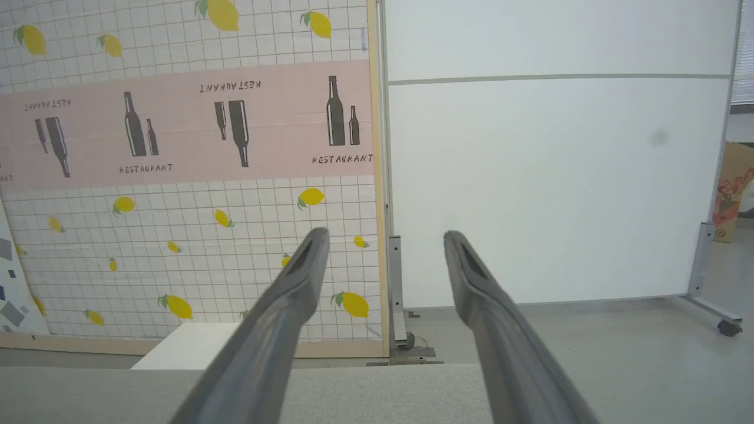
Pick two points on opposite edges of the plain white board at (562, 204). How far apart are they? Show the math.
Physical span ≈ 68.6 cm
Endpoints: (558, 80), (566, 300)
Span in pixels = √((566 − 558)² + (300 − 80)²) = 220 px
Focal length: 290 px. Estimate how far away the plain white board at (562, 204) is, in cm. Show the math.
Distance from the camera = focal length × physical span / span in pixels = 290 × 68.6 / 220 = 90.4 cm
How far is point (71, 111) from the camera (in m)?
0.745
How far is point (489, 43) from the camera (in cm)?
78.7
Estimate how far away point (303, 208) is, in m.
0.774
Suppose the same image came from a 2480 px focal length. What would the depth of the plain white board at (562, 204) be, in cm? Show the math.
Distance from the camera = focal length × physical span / span in pixels = 2480 × 68.6 / 220 = 773.3 cm
